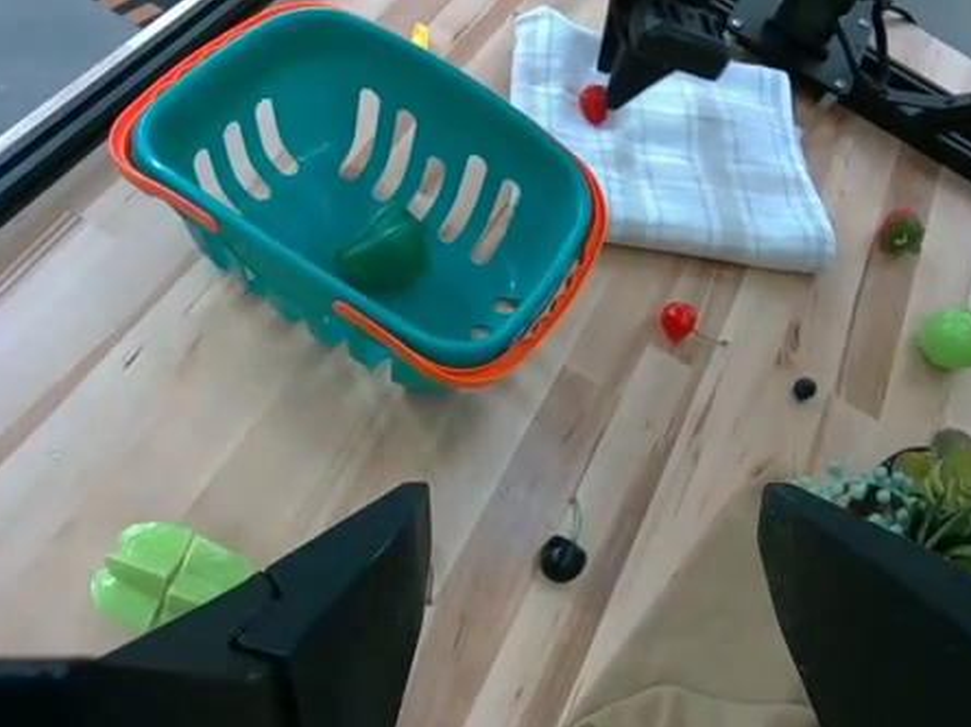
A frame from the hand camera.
The camera's distance to the red cherry at pixel (592, 97) comes out to 53 cm.
The true width of the teal tupperware basket at pixel (243, 132) is 23 cm.
The segment joining the teal tupperware basket at pixel (243, 132) and the red cherry at pixel (592, 97) has a length of 26 cm.
